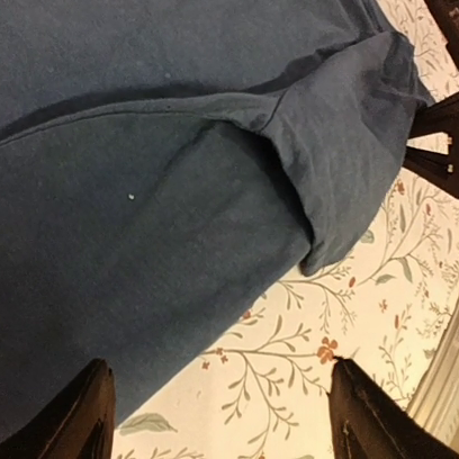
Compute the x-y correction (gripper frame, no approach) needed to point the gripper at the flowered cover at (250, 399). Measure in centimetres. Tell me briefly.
Go 1.4 cm right and 8.3 cm down.
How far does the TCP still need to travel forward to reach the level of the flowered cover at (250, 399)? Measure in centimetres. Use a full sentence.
For the fingertips to be even with the flowered cover at (250, 399), the arm must advance 4.5 cm.
